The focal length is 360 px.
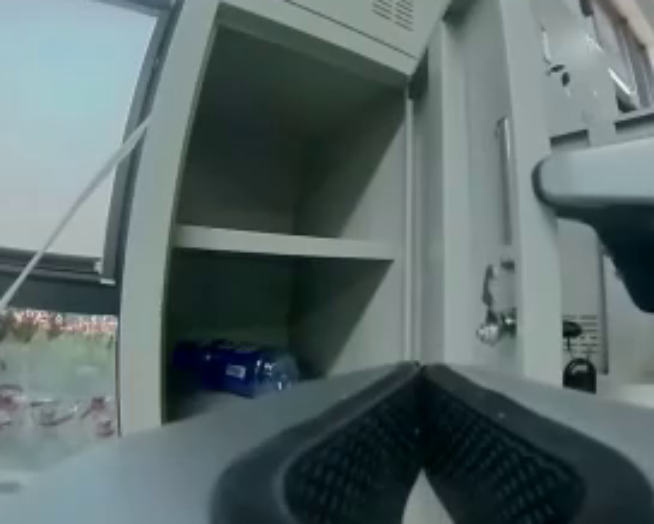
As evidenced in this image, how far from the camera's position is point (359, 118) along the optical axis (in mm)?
558

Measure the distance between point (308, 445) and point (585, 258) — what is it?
1.920ft

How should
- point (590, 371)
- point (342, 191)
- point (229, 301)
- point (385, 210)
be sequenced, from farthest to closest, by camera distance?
1. point (229, 301)
2. point (342, 191)
3. point (385, 210)
4. point (590, 371)

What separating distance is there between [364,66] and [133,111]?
2.608 ft

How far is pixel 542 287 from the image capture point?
0.154 meters

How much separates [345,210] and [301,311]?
0.776 feet

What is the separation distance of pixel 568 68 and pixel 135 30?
1205 millimetres

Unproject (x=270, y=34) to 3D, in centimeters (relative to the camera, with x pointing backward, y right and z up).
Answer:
(-35.2, -7.2, 24.2)

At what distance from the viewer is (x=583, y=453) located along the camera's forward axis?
0.187ft

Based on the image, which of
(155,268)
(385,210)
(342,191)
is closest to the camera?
(155,268)

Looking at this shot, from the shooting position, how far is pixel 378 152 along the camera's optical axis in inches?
19.91

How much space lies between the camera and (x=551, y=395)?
80mm

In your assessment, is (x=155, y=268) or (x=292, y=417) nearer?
(x=292, y=417)

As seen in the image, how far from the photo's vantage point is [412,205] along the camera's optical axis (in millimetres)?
432

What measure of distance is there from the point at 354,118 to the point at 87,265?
2.493ft

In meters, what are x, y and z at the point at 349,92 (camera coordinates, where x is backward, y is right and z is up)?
(-0.478, 0.025, 0.239)

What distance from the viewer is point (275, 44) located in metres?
0.370

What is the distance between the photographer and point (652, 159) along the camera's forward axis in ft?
0.349

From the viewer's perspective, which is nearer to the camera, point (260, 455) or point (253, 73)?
point (260, 455)

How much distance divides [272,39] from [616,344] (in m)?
0.626

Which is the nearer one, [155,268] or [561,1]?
[155,268]

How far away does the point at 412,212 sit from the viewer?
43.2 cm

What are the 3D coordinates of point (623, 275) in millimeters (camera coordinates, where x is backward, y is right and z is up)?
(-164, 165, -15)
